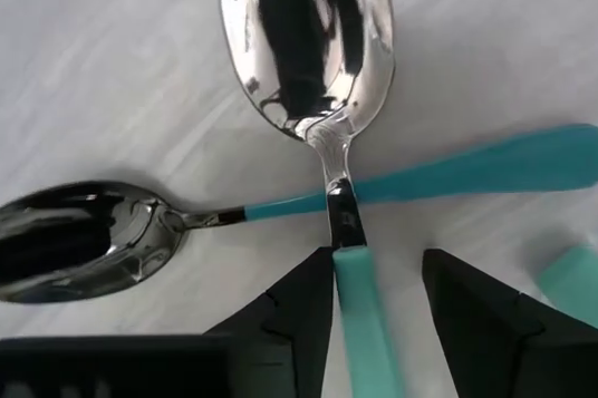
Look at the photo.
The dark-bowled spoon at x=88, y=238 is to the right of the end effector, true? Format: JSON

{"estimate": false}

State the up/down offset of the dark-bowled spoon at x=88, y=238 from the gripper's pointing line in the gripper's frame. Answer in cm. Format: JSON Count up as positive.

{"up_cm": 1.0}

